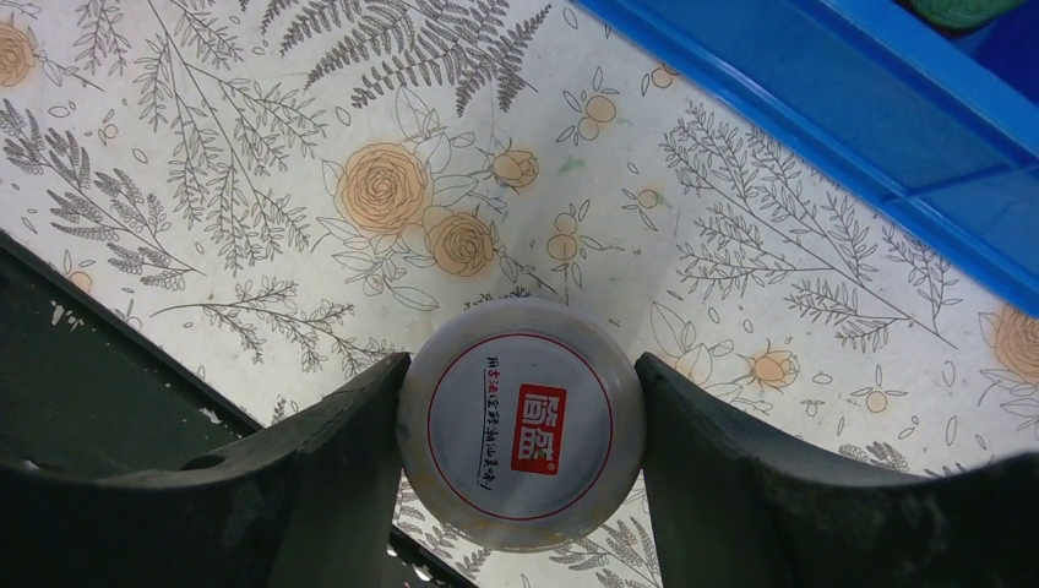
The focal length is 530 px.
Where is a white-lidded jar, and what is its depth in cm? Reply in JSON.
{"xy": [521, 410], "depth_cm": 12.5}
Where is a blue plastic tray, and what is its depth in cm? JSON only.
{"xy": [842, 76], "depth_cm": 16.8}
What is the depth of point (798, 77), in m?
0.184
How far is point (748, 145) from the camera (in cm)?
22.5
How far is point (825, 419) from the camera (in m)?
0.227
